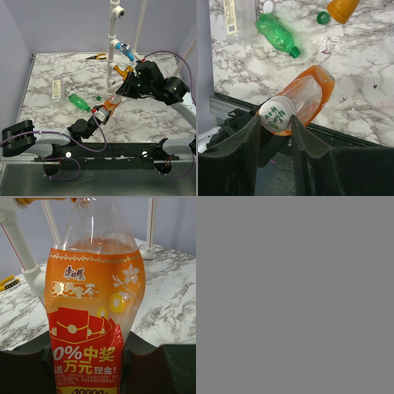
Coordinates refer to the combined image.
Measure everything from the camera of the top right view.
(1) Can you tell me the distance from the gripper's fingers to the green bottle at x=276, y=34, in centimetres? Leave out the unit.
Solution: 34.6
